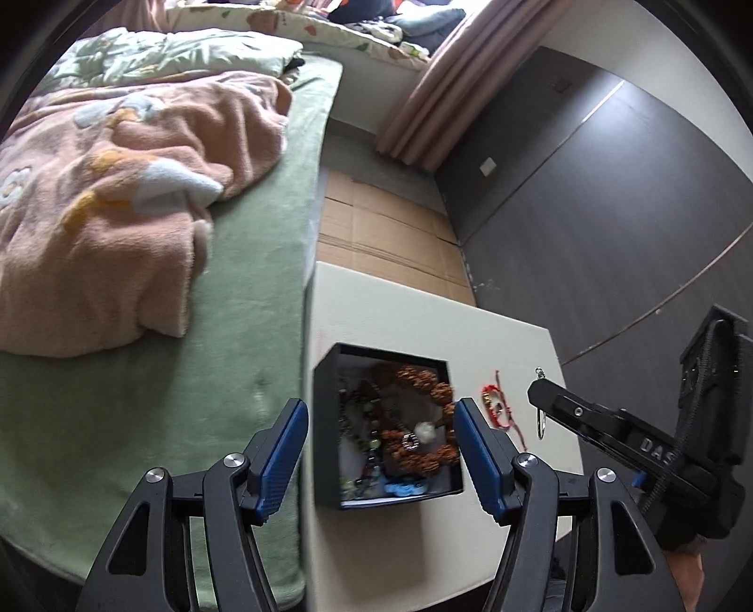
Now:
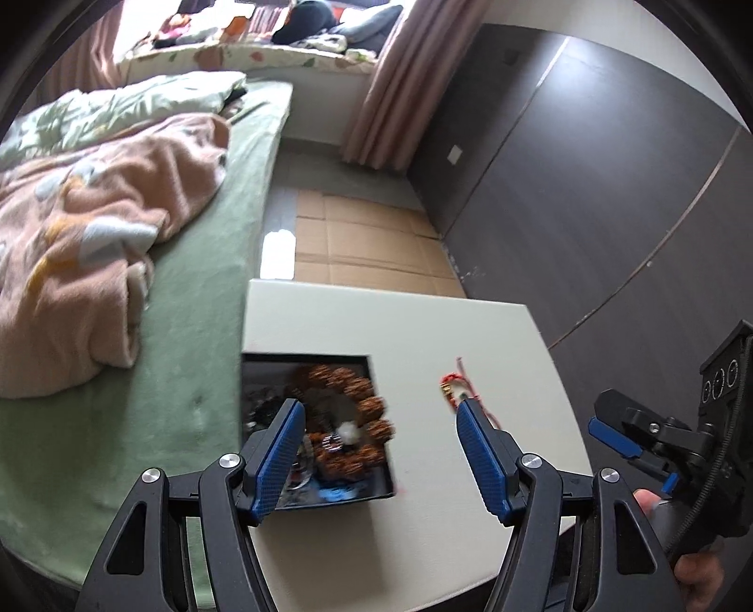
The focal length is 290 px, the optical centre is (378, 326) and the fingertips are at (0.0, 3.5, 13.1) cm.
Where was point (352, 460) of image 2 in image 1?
[429, 458]
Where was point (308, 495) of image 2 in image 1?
[375, 489]
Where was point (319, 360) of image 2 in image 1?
[399, 359]
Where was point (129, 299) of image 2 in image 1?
[194, 260]
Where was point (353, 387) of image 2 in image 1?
[440, 391]
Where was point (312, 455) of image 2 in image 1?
[386, 452]
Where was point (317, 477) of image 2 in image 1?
[384, 472]
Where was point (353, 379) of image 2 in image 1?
[438, 383]
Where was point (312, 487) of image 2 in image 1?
[380, 482]
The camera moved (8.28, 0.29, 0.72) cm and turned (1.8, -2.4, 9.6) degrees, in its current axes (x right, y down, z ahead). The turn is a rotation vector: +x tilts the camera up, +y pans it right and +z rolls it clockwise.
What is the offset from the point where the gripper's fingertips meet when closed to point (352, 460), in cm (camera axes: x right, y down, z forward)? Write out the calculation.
Match in image 1: (429, 458)
Lens distortion: too large to triangulate
Depth by eye: about 19.0 cm
Right of the camera: about -1.9 cm
Down from the camera: about 9.5 cm
Offset = (right, down, depth) - fingertips = (-1.9, 9.5, 19.0) - (0.0, 3.5, 13.1) = (-1.9, 6.0, 5.9) cm
Is that point where the fingertips would close? no
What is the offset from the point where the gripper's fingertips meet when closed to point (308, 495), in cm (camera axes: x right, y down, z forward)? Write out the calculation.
Match in image 1: (375, 489)
Lens distortion: too large to triangulate
Depth by eye: about 19.6 cm
Right of the camera: about -5.5 cm
Down from the camera: about 13.2 cm
Offset = (right, down, depth) - fingertips = (-5.5, 13.2, 19.6) - (0.0, 3.5, 13.1) = (-5.5, 9.7, 6.5) cm
Is that point where the fingertips would close? no
